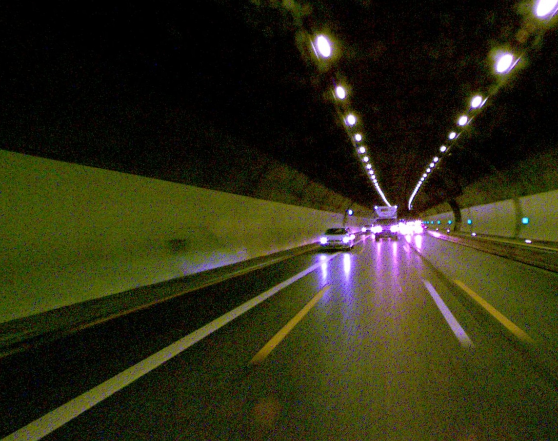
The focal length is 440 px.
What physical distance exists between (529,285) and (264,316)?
6.67 m

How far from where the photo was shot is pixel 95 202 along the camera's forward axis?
11640 millimetres

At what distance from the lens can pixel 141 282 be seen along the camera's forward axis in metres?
13.1

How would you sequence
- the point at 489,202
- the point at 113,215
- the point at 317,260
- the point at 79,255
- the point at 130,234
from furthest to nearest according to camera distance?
the point at 489,202
the point at 317,260
the point at 130,234
the point at 113,215
the point at 79,255

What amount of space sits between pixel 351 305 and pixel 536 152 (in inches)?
742

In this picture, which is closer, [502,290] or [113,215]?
[502,290]

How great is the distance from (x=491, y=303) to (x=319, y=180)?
26.4 metres

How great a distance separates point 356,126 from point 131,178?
1636cm

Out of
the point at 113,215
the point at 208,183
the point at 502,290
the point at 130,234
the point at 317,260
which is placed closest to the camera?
the point at 502,290

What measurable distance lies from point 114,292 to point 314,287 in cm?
479

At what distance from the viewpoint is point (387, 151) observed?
38346 millimetres

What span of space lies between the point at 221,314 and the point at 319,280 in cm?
483

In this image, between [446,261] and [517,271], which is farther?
[446,261]

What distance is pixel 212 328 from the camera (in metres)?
7.94

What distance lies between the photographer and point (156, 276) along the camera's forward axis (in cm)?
1387

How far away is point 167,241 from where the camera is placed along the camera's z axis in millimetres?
14918

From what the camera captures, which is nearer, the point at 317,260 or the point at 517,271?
the point at 517,271

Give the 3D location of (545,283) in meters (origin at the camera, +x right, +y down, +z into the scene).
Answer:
(6.86, 1.62, 10.16)

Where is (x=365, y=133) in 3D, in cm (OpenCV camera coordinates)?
(592, -574, 2876)

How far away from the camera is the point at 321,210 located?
42.7m

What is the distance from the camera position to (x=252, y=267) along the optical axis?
18228 millimetres

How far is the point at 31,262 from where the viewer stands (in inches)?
389

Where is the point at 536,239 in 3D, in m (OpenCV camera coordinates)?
(16.98, 1.24, 26.10)
